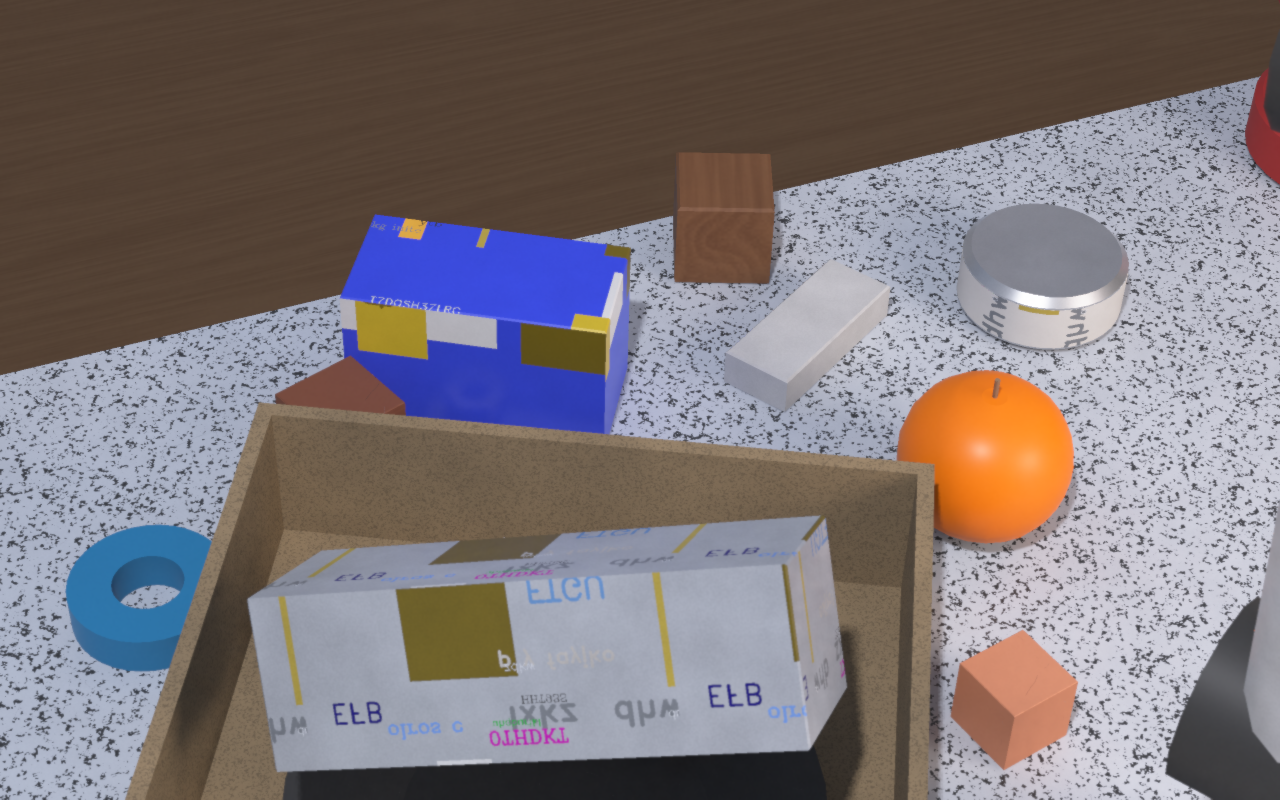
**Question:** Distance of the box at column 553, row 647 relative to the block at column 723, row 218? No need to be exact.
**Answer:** 0.40 metres

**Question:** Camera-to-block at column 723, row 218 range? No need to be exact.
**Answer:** 1.21 metres

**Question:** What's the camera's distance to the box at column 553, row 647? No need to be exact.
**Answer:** 0.86 metres

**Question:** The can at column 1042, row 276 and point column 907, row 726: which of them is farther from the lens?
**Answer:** the can at column 1042, row 276

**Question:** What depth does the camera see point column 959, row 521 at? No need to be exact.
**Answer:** 1.07 metres

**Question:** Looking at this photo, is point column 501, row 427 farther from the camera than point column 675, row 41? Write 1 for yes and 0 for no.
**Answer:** 0

